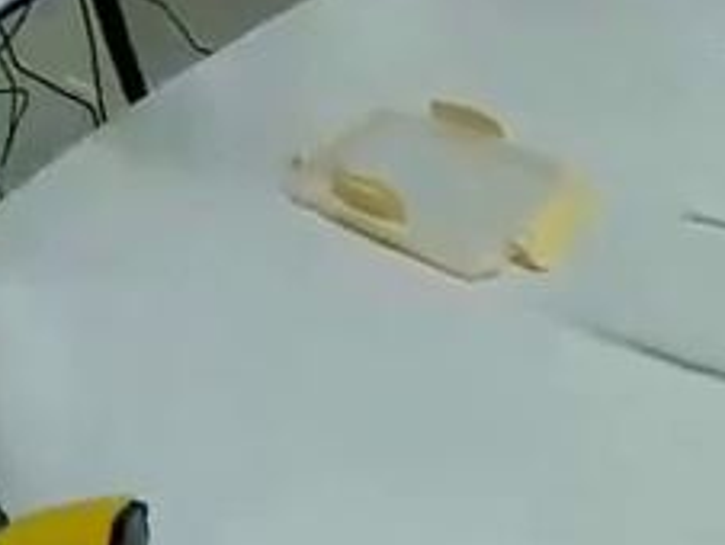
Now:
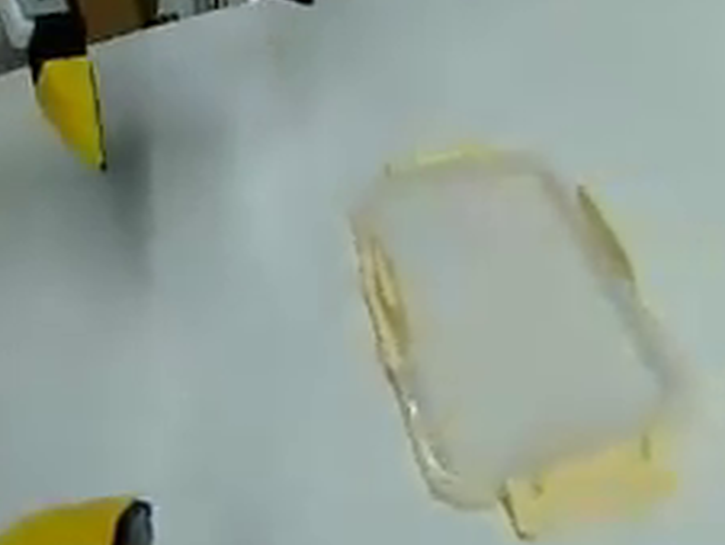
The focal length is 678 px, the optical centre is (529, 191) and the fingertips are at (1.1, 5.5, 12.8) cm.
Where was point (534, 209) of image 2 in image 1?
[409, 131]
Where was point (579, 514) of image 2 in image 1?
[561, 240]
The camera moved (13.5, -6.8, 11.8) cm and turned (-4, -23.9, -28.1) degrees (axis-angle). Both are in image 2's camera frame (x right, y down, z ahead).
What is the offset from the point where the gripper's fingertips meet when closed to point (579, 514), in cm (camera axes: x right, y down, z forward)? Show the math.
In image 1: (561, 240)
Lens distortion: large, but it has little effect on this depth
With the camera's turn undone = (561, 240) rotated by (4, 23.9, 28.1) degrees = (836, 280)
Disparity in x = 836 - 579 = 257 px
Pixels from centre = 836 - 529 = 307 px
Depth = (focal length * move right - pixels from centre * move ahead) / disparity = (678 * 13.5 - 307 * 11.8) / 257 = (9153 - 3622.6) / 257 = 5530.4 / 257 = 21.5 cm
Right of the camera ~ 1.7 cm
Down from the camera ~ 11.2 cm
From the fingertips = (right, down, depth) - fingertips = (1.7, 11.2, 21.5) - (1.1, 5.5, 12.8) = (0.6, 5.7, 8.7) cm
Between the fingers? no
